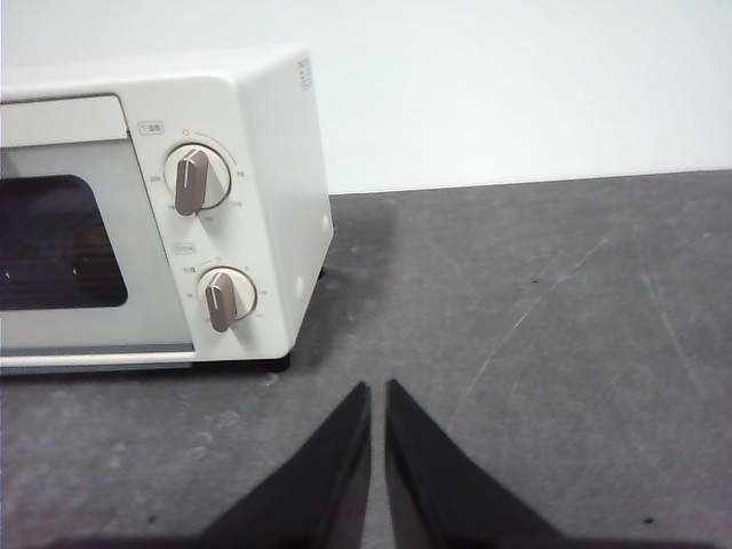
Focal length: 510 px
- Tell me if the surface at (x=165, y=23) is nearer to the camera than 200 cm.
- yep
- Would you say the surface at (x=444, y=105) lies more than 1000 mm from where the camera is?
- nope
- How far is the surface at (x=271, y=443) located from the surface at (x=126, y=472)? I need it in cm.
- 8.3 cm
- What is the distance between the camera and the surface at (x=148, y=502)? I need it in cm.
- 28.0 cm
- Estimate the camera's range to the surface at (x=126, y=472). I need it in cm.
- 30.0 cm
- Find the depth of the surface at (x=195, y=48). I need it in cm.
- 65.0 cm
